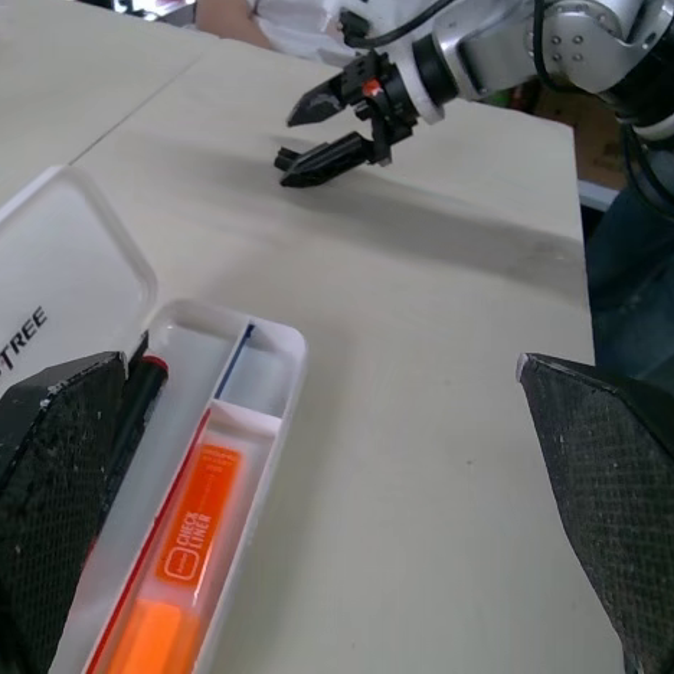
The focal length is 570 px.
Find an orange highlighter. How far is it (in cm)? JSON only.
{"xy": [172, 608], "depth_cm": 20.9}
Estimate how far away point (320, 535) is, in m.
0.252
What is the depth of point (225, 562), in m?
0.229
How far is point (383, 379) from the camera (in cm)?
31.9
